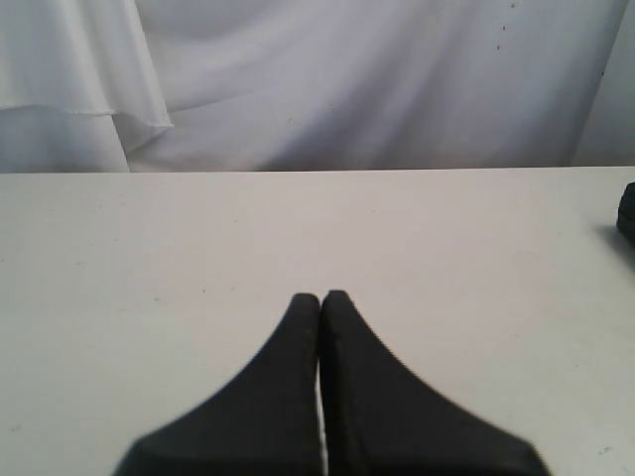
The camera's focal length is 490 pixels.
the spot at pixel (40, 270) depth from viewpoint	19.2 inches.
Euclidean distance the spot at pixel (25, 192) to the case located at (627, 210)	27.5 inches.
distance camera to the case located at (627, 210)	18.8 inches.
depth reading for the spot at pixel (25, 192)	25.2 inches.
